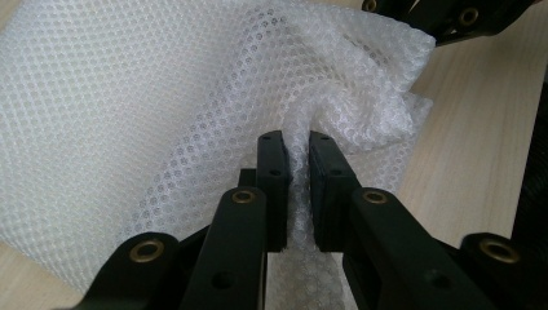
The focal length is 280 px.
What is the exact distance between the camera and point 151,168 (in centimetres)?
13.3

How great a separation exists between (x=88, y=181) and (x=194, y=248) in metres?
0.10

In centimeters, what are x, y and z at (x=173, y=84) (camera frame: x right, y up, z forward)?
(-5.5, 3.9, 15.3)

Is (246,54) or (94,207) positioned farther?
(94,207)

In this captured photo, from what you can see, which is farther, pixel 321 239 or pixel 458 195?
pixel 458 195

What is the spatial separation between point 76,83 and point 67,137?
0.098 ft

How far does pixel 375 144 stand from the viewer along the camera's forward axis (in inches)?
3.84

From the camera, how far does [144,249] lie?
2.40 inches

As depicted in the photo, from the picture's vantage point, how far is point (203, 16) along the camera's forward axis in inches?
6.13

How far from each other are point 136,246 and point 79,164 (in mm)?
104

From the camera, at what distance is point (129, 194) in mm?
131

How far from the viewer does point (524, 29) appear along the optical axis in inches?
6.93

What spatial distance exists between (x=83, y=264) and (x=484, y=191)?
0.19 meters

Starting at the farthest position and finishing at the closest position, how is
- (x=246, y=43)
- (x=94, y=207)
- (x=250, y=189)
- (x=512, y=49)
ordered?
1. (x=512, y=49)
2. (x=94, y=207)
3. (x=246, y=43)
4. (x=250, y=189)

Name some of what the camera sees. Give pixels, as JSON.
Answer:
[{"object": "white mesh cloth", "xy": [129, 97]}]

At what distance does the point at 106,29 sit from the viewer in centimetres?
15.5

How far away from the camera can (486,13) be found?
3.45 inches

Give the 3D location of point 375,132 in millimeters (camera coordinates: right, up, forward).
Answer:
(34, 8, 96)
